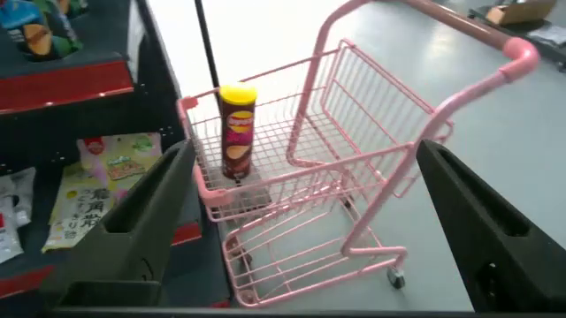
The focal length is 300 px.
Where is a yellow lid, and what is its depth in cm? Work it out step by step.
Pixel: (239, 94)
Opposite edges: (219, 94), (256, 94)
Size in the image = 256 - 219 = 37 px
Actual size ≈ 6.7 cm
Distance from the camera = focal length * actual size / size in the image = 300 * 6.7 / 37 = 54.3 cm
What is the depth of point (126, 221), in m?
0.09
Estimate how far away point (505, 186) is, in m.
1.46
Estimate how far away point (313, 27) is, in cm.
269.8
